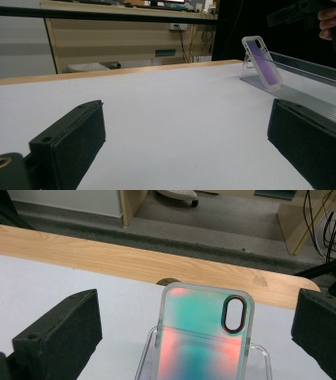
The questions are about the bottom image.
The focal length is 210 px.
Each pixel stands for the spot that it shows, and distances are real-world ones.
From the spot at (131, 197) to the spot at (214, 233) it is 0.65 metres.
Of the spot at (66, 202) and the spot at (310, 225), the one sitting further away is the spot at (66, 202).
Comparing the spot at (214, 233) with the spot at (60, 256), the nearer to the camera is the spot at (60, 256).
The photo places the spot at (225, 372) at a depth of 0.17 metres.
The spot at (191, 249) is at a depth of 1.40 metres.
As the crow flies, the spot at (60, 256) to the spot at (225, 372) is 0.34 metres.
